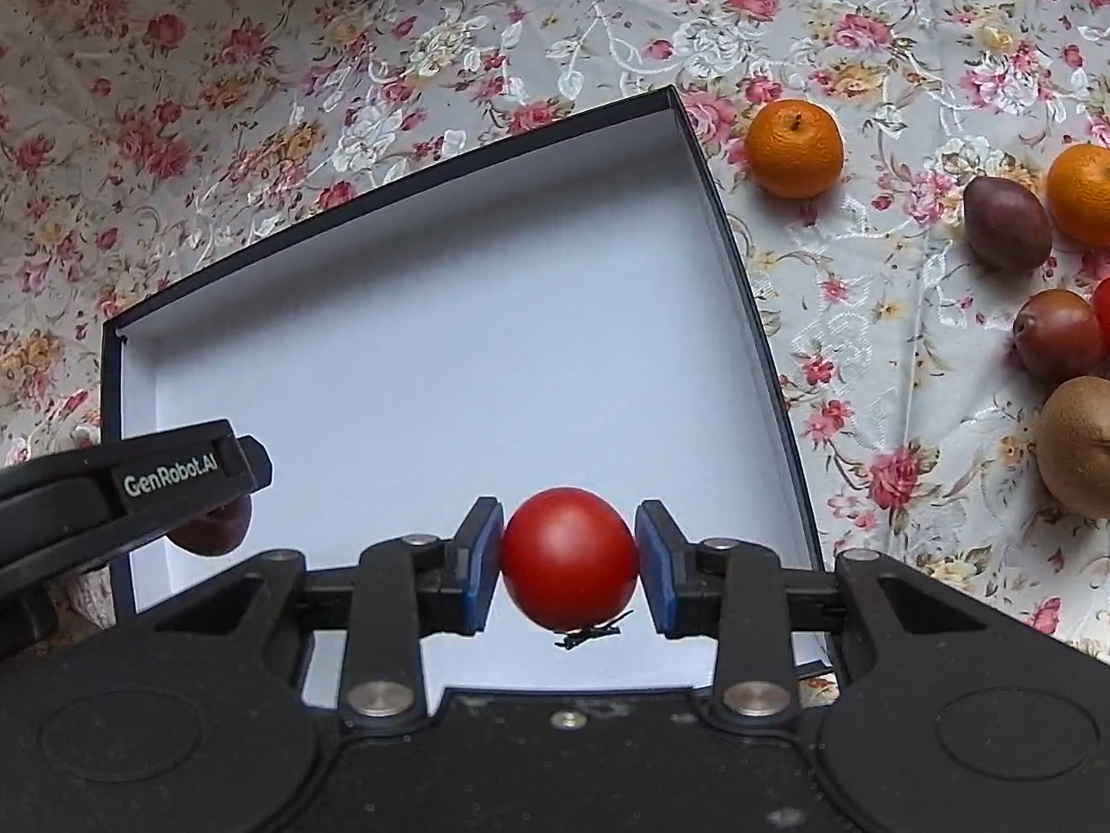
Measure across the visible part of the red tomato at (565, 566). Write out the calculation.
Real size ≈ 2.7 cm
Edge pixels: (506, 587), (635, 542)
Apparent size = √((635 - 506)² + (587 - 542)²) = 137 px
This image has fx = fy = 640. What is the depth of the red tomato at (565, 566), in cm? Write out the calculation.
Distance from the camera = focal length × real size / apparent size = 640 × 2.7 / 137 = 12.6 cm
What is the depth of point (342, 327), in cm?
29.1
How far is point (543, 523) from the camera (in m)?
0.12
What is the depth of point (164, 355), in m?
0.32
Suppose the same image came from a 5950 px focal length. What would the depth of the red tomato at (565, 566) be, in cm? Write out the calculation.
Distance from the camera = focal length × real size / apparent size = 5950 × 2.7 / 137 = 117.3 cm
